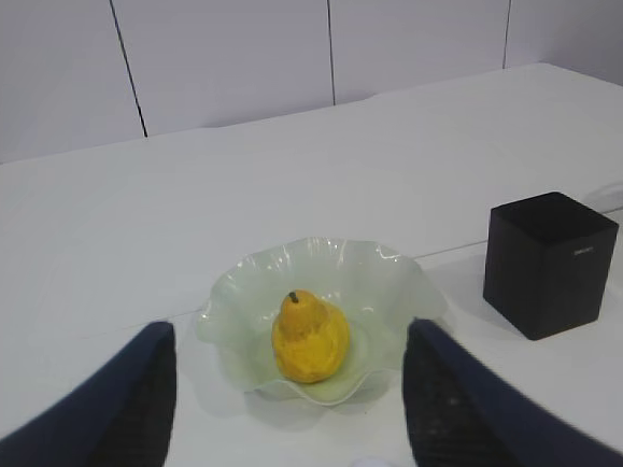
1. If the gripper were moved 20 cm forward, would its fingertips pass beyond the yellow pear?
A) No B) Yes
A
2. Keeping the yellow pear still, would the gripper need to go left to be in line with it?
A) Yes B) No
B
